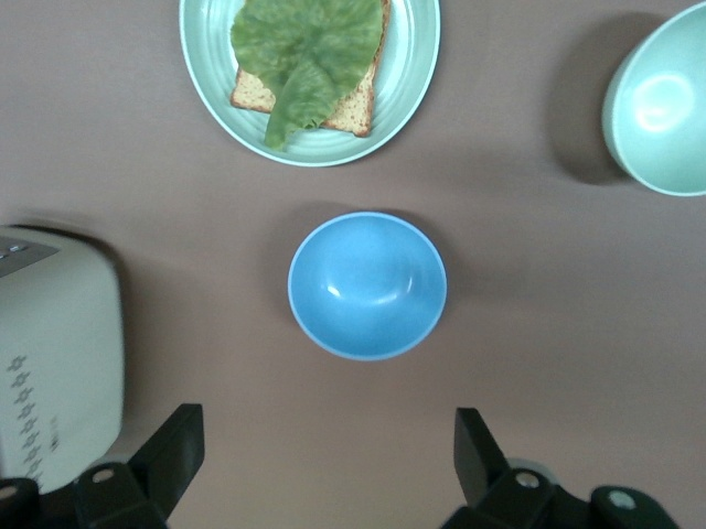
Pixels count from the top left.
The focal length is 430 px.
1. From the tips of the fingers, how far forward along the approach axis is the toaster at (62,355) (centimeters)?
Roughly 17cm.
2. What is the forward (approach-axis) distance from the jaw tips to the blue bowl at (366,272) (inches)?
That'd be 10in.
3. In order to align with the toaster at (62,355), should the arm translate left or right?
Left for the toaster at (62,355).
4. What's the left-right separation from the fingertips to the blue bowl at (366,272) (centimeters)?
Estimate: 2cm to the right.
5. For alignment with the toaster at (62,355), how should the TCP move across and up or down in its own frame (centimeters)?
You'd move 22cm to the left and 2cm down.
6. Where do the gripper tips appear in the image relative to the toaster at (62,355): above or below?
In the image, the gripper tips are below the toaster at (62,355).
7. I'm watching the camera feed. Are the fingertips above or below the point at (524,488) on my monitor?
The fingertips appear above the point at (524,488) in the camera image.
